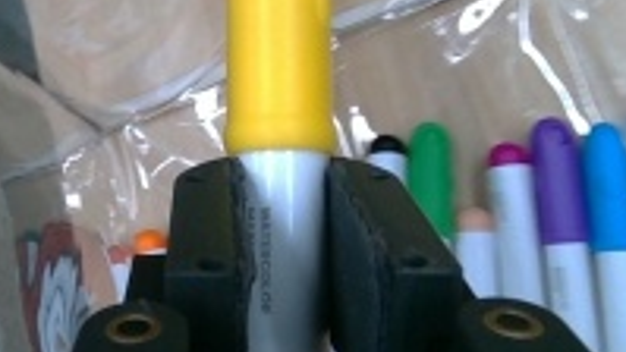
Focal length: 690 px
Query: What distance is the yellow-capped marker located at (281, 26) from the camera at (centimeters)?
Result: 12.0
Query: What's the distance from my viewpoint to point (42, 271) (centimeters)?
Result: 28.4
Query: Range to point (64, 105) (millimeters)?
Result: 295
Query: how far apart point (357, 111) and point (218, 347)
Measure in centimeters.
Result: 21.4
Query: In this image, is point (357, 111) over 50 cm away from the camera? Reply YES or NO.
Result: NO.
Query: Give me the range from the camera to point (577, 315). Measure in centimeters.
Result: 25.0
